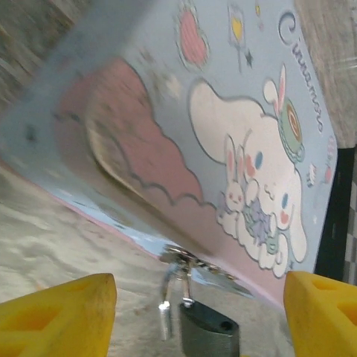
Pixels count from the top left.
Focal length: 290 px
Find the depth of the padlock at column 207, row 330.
Approximately 4.9 inches.
